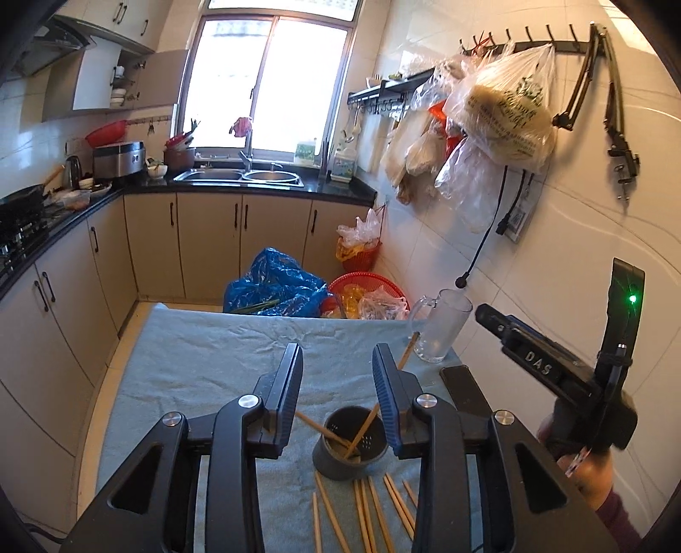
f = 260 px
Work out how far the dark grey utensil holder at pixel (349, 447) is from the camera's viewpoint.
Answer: It's about 28.7cm away.
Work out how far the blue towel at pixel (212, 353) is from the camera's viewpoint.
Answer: It's about 43.6cm away.
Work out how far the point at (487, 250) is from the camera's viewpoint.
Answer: It's about 64.4cm away.
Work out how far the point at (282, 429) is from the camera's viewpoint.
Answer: It's about 7.1cm away.
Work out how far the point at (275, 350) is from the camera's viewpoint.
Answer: It's about 48.3cm away.
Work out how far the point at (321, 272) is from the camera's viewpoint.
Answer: It's about 159.0cm away.
